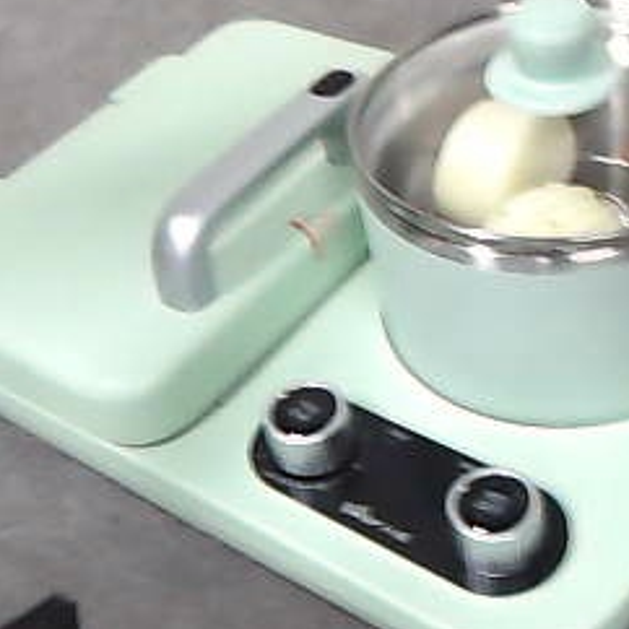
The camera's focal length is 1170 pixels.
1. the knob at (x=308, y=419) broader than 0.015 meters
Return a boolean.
true
